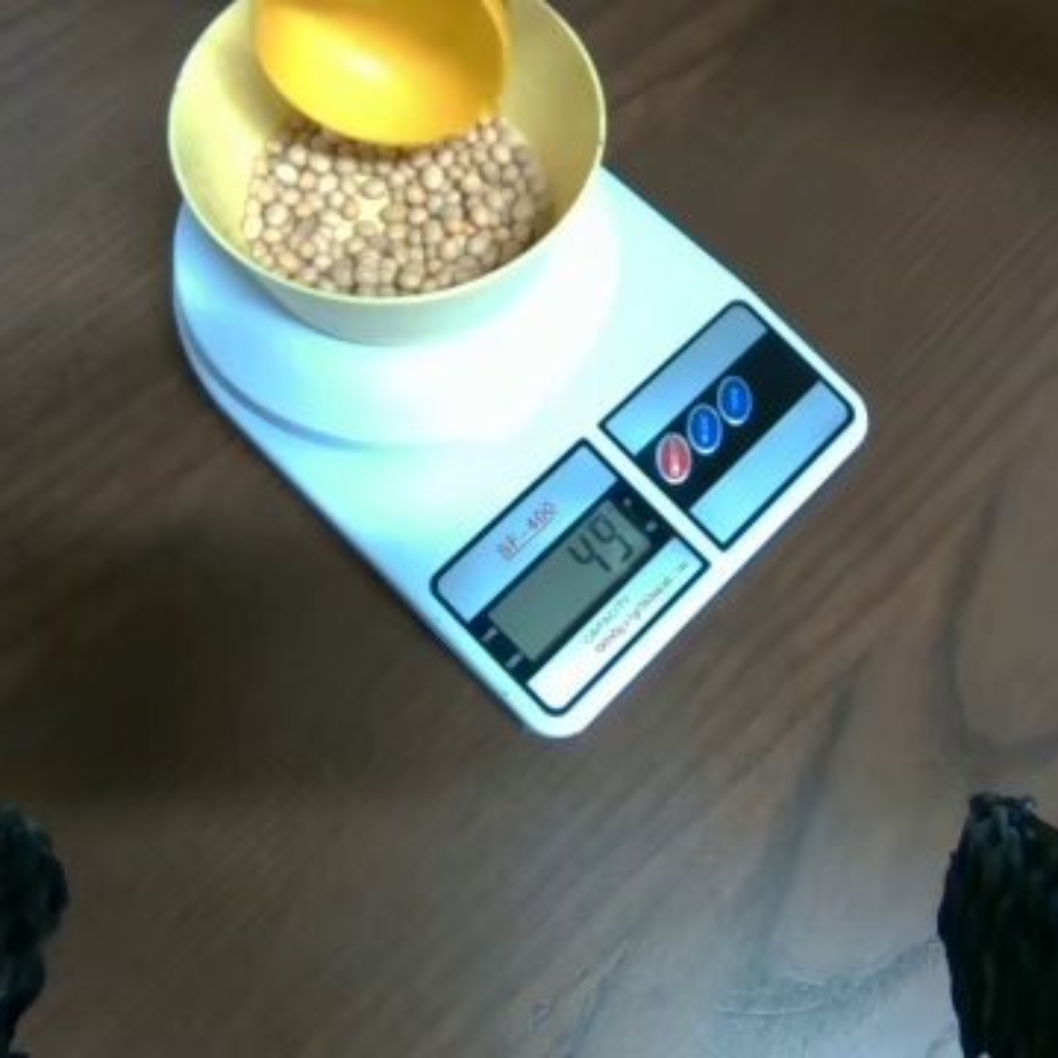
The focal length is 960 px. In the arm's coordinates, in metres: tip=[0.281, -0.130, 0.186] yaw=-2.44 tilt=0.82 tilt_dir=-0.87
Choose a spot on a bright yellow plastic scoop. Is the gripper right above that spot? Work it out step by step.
Bright yellow plastic scoop: pixel (389, 69)
Going straight down, the gripper lands at: (499, 885)
Error right in the picture ≈ -0.034 m
Error up in the picture ≈ 0.208 m
Picture right, in the arm's axes = (cos(yaw), sin(yaw)) = (cos(-2.44), sin(-2.44)) = (-0.764, -0.645)
Picture up, in the arm's axes = (-sin(yaw), cos(yaw)) = (0.645, -0.764)
Move = error right × picture right + error up × picture up = -0.034 × (-0.764, -0.645) + 0.208 × (0.645, -0.764) = (0.160, -0.137) m
New position = tip + move = (0.281, -0.130) + (0.160, -0.137) = (0.441, -0.267) m
Length of the move = √(0.160² + (-0.137)²) = 0.211 m
Lined up (within 0.02 m)? 0.211 ≥ 0.02, so no
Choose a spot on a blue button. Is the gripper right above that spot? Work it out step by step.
Blue button: pixel (733, 395)
Going straight down, the gripper lands at: (499, 885)
Error right in the picture ≈ 0.072 m
Error up in the picture ≈ 0.147 m
Picture right, in the arm's axes = (cos(yaw), sin(yaw)) = (cos(-2.44), sin(-2.44)) = (-0.764, -0.645)
Picture up, in the arm's axes = (-sin(yaw), cos(yaw)) = (0.645, -0.764)
Move = error right × picture right + error up × picture up = 0.072 × (-0.764, -0.645) + 0.147 × (0.645, -0.764) = (0.040, -0.159) m
New position = tip + move = (0.281, -0.130) + (0.040, -0.159) = (0.321, -0.289) m
Length of the move = √(0.040² + (-0.159)²) = 0.164 m
Lined up (within 0.02 m)? 0.164 ≥ 0.02, so no
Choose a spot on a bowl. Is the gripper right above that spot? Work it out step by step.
Bowl: pixel (230, 113)
Going straight down, the gripper lands at: (499, 885)
Error right in the picture ≈ -0.083 m
Error up in the picture ≈ 0.213 m
Picture right, in the arm's axes = (cos(yaw), sin(yaw)) = (cos(-2.44), sin(-2.44)) = (-0.764, -0.645)
Picture up, in the arm's axes = (-sin(yaw), cos(yaw)) = (0.645, -0.764)
Move = error right × picture right + error up × picture up = -0.083 × (-0.764, -0.645) + 0.213 × (0.645, -0.764) = (0.201, -0.109) m
New position = tip + move = (0.281, -0.130) + (0.201, -0.109) = (0.482, -0.239) m
Length of the move = √(0.201² + (-0.109)²) = 0.229 m
Lined up (within 0.02 m)? 0.229 ≥ 0.02, so no
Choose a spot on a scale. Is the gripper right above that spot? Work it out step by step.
Scale: pixel (556, 459)
Going straight down, the gripper lands at: (499, 885)
Error right in the picture ≈ 0.016 m
Error up in the picture ≈ 0.123 m
Picture right, in the arm's axes = (cos(yaw), sin(yaw)) = (cos(-2.44), sin(-2.44)) = (-0.764, -0.645)
Picture up, in the arm's axes = (-sin(yaw), cos(yaw)) = (0.645, -0.764)
Move = error right × picture right + error up × picture up = 0.016 × (-0.764, -0.645) + 0.123 × (0.645, -0.764) = (0.067, -0.104) m
New position = tip + move = (0.281, -0.130) + (0.067, -0.104) = (0.348, -0.234) m
Length of the move = √(0.067² + (-0.104)²) = 0.124 m
Lined up (within 0.02 m)? 0.124 ≥ 0.02, so no
